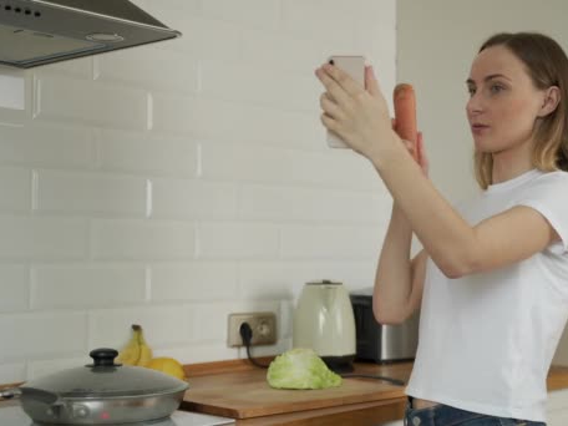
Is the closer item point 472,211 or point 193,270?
point 472,211

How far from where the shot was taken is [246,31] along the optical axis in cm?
254

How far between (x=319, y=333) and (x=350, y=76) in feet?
3.45

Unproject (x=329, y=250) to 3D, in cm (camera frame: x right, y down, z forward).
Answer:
(12, 10, 273)

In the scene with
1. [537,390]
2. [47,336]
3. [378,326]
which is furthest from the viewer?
[378,326]

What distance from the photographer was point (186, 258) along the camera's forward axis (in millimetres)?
2394

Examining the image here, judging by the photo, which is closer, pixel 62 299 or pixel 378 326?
pixel 62 299

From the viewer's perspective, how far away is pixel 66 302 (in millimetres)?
2164

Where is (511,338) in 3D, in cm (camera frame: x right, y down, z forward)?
(39, 21, 171)

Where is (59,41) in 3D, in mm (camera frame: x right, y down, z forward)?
(-411, -314, 1868)

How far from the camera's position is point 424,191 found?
1479 millimetres

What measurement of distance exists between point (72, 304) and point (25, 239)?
18cm

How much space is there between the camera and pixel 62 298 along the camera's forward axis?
216 cm

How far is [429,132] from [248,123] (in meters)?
0.68

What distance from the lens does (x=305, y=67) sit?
8.80 feet

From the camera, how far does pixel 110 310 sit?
2.24 metres

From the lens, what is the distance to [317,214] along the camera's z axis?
2700 millimetres

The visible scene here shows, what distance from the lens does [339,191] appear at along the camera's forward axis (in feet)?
9.09

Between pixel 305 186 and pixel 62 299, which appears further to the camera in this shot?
pixel 305 186

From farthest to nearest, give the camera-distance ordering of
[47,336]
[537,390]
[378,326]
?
1. [378,326]
2. [47,336]
3. [537,390]

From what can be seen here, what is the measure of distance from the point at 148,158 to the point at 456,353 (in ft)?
2.99

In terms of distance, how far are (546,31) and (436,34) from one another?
344 mm

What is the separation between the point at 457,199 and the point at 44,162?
4.21ft
